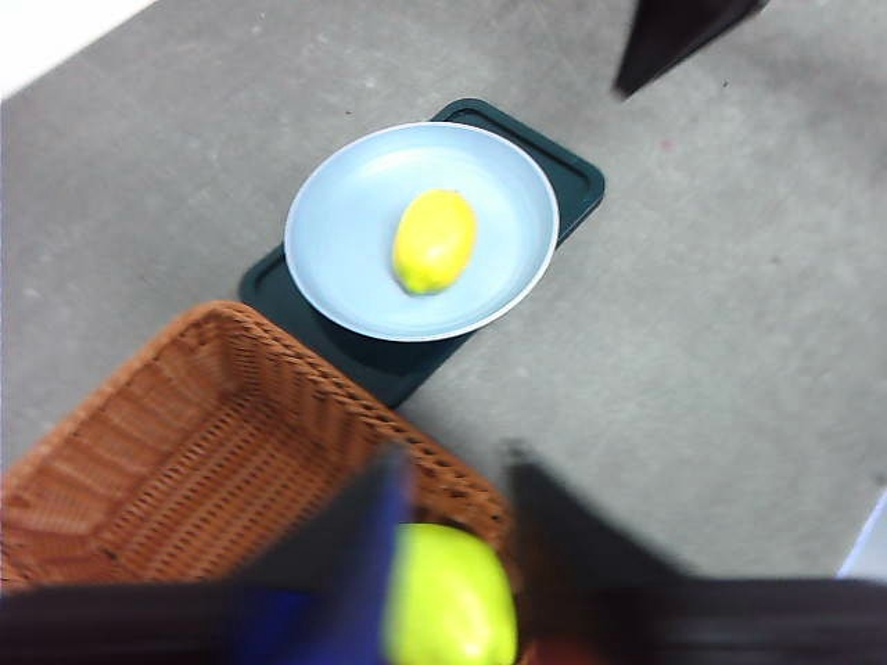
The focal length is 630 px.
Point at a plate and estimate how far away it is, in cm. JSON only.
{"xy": [348, 265], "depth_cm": 48.0}
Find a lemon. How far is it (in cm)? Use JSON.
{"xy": [433, 240], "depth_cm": 42.6}
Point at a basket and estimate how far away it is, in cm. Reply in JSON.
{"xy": [182, 444], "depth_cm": 41.6}
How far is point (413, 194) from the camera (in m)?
0.51
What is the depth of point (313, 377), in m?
0.38
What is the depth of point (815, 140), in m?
0.51
